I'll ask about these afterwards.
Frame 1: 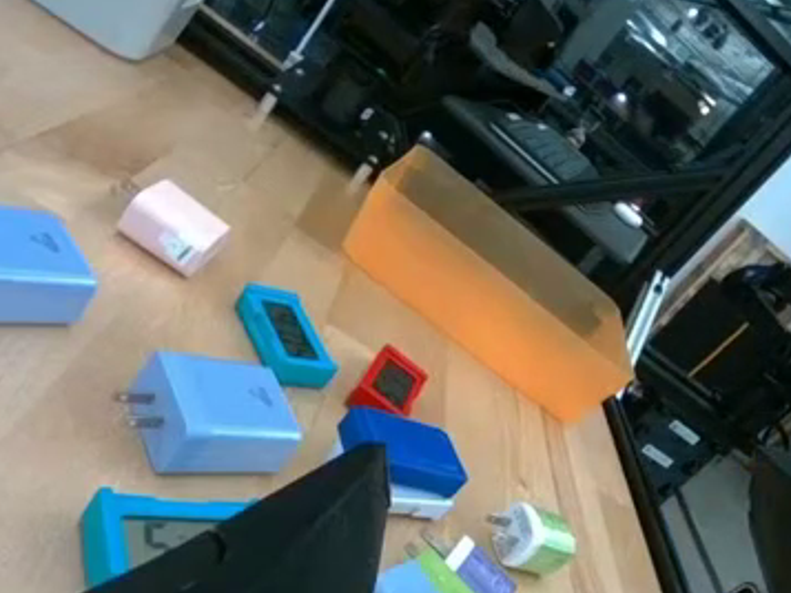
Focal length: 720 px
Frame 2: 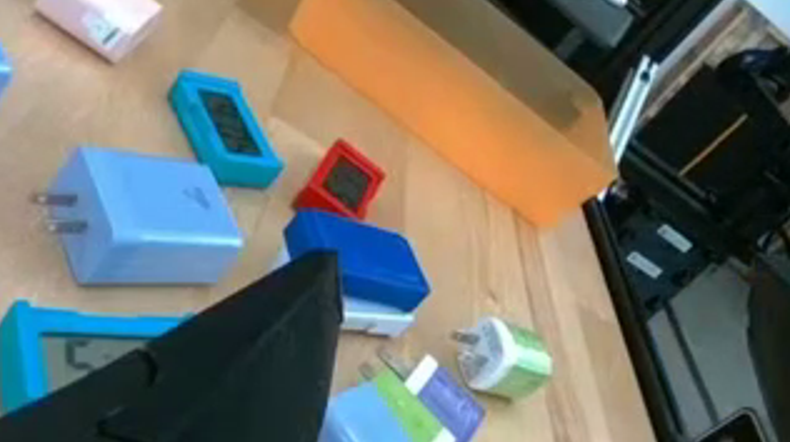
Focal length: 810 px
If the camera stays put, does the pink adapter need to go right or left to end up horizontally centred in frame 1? Right.
